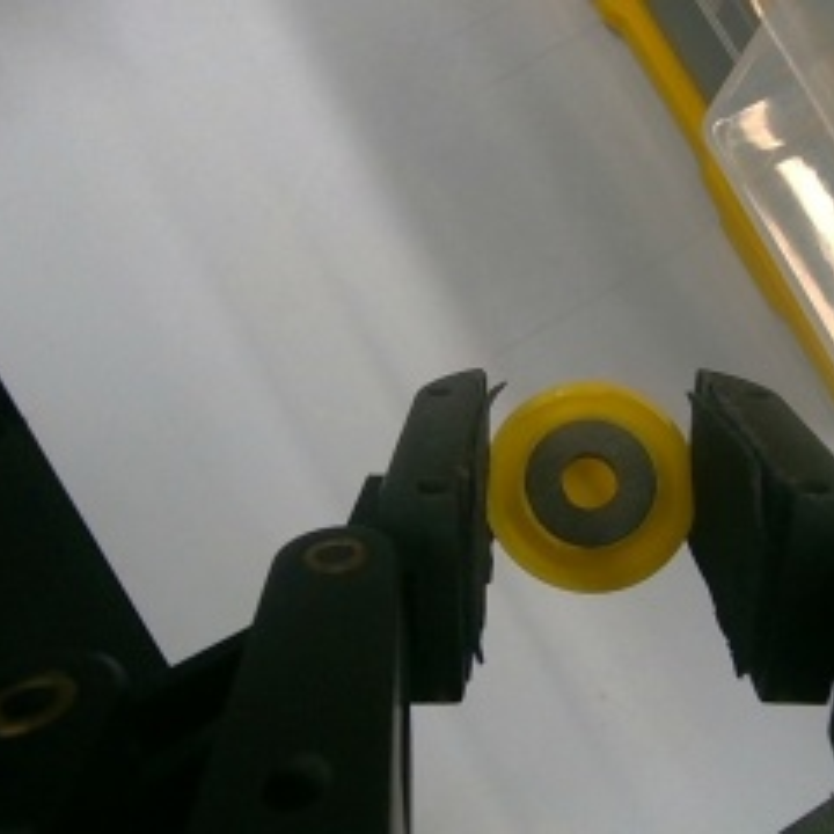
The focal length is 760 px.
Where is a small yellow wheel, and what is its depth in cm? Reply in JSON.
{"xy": [589, 512], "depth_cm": 9.7}
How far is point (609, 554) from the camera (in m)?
0.097
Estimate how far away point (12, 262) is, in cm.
36.0
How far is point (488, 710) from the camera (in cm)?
37.4
